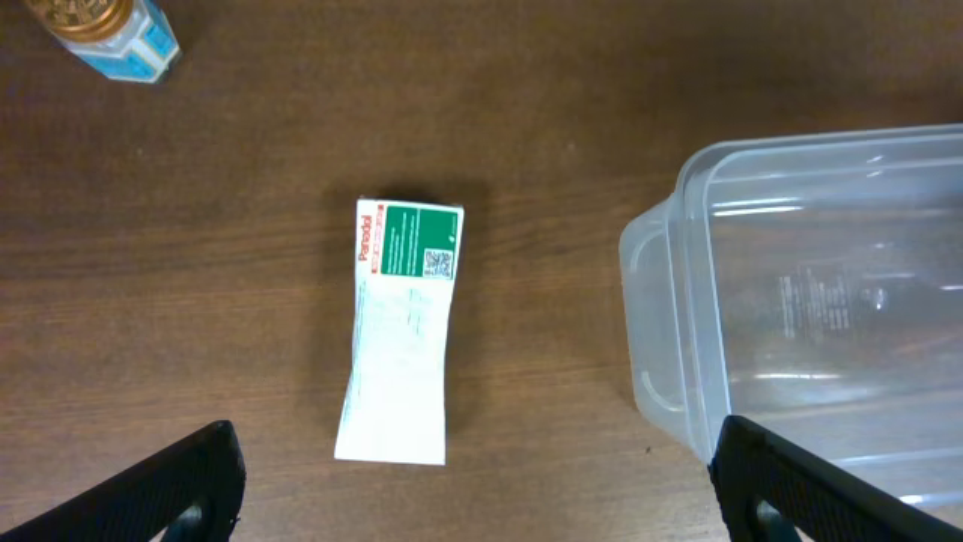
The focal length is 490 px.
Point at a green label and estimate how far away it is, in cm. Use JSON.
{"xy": [419, 228], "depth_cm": 23.2}
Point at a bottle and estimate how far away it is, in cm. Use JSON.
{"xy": [115, 32], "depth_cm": 21.6}
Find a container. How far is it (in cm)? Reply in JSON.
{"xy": [793, 256], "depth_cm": 27.5}
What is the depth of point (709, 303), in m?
0.169
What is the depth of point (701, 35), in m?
0.285
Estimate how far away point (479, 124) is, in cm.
27.0
